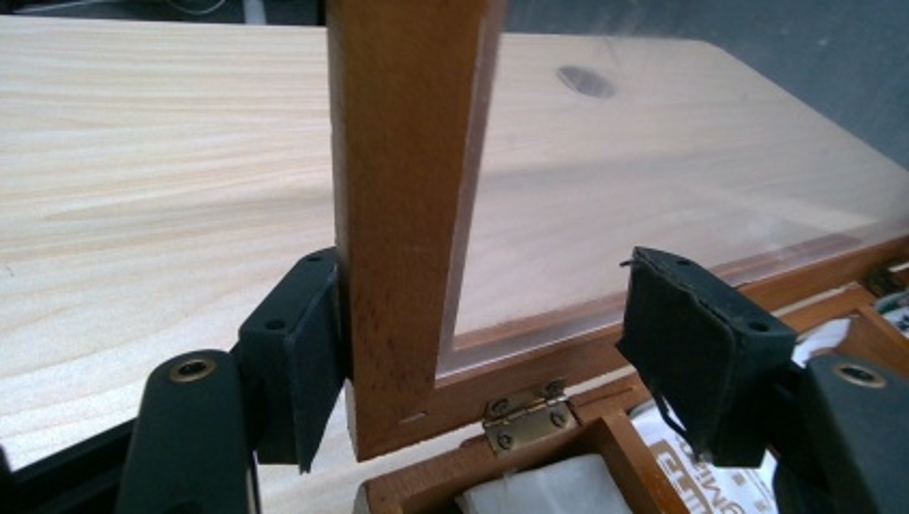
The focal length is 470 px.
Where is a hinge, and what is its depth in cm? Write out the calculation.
Position in the image: (528, 416)
Edges: (520, 393), (536, 442)
Apparent size = √((536 − 520)² + (442 − 393)²) = 52 px
True size ≈ 1.2 cm
Depth = focal length × true size ÷ apparent size = 470 × 1.2 ÷ 52 = 10.8 cm
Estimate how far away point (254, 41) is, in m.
0.309
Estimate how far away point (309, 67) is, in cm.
30.3
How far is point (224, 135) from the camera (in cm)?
23.9
